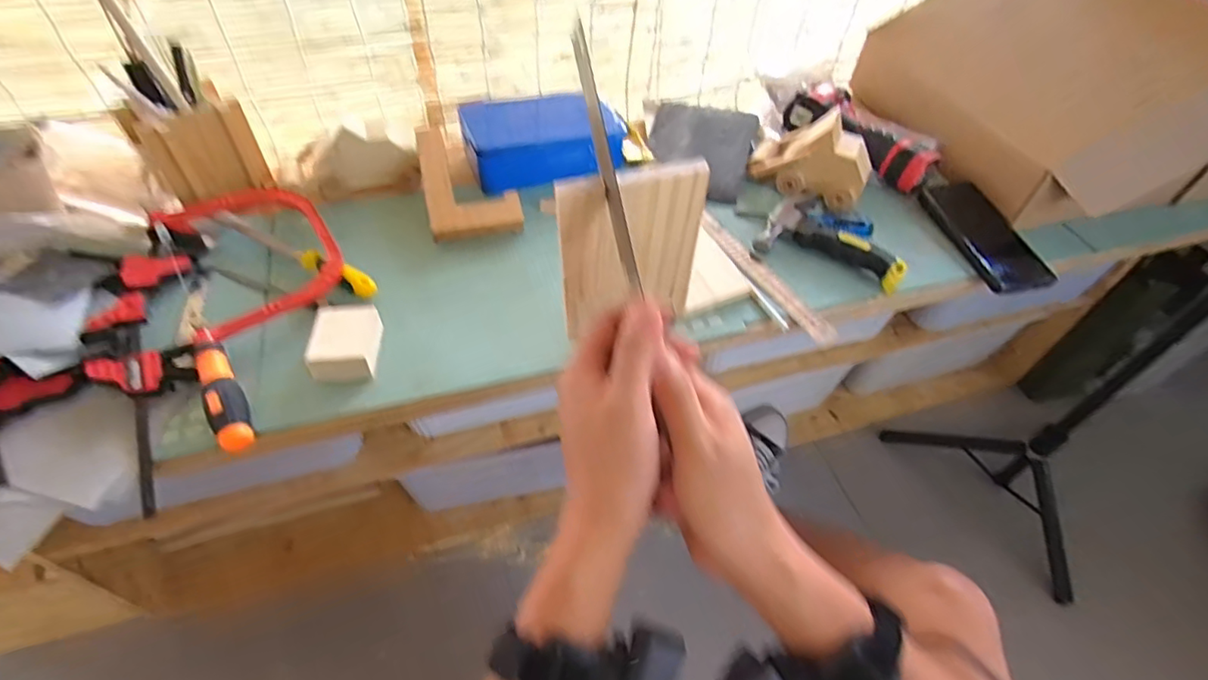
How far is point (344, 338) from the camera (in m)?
0.51
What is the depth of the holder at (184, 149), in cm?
63.6
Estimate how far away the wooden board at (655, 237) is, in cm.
41.3
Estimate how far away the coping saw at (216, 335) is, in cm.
55.9
